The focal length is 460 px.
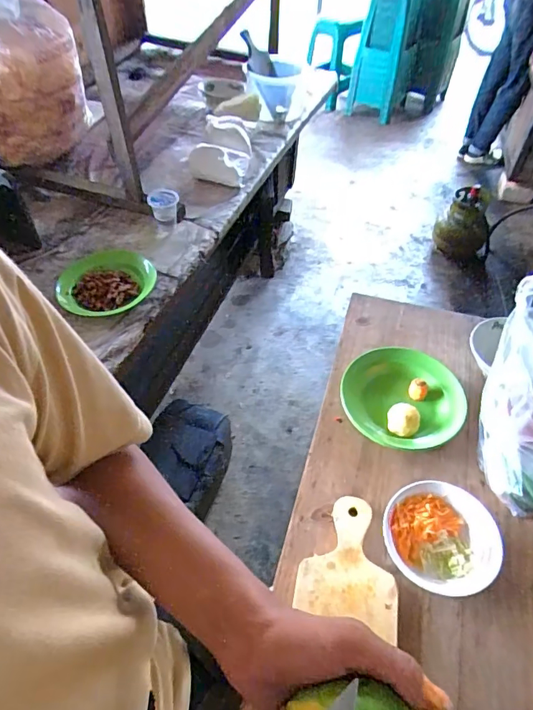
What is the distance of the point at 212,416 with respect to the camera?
1.408 meters

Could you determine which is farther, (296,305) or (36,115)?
(296,305)

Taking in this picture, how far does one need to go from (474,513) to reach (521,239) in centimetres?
228.7

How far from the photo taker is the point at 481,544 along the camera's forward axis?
0.644 m

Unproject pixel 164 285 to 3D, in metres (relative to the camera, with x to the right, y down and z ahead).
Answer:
(-0.234, -0.158, 1.058)

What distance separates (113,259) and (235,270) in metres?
0.781

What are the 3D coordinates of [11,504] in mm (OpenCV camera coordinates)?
(-113, 67, 198)

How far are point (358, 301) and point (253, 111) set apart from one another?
95.0 centimetres

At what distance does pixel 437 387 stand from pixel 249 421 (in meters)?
0.985

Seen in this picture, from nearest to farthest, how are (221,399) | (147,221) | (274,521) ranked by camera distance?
(147,221) < (274,521) < (221,399)

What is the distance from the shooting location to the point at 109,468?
378mm

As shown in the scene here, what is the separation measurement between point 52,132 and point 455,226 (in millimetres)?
1872

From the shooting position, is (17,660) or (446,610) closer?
(17,660)

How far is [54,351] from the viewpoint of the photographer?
0.940ft

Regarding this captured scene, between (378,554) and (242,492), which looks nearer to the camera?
(378,554)

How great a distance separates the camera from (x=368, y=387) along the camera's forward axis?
2.750 feet

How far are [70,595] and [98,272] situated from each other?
3.155 ft

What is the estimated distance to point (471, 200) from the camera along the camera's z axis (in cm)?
230.8

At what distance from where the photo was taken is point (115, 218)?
1.270m

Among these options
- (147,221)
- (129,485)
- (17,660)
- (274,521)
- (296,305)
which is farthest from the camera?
(296,305)

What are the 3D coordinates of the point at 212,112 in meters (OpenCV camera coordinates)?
(-0.173, -0.766, 1.495)

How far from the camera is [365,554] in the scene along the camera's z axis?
0.667 meters

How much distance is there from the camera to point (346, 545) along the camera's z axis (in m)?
0.663
